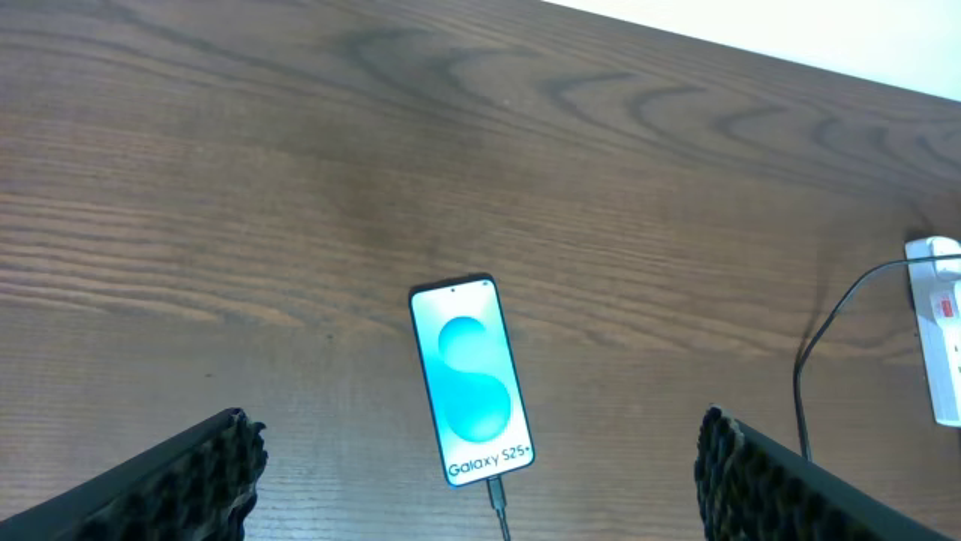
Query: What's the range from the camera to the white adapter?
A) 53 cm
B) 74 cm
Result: A) 53 cm
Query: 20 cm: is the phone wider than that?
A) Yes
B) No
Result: B) No
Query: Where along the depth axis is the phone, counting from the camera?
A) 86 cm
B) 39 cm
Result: B) 39 cm
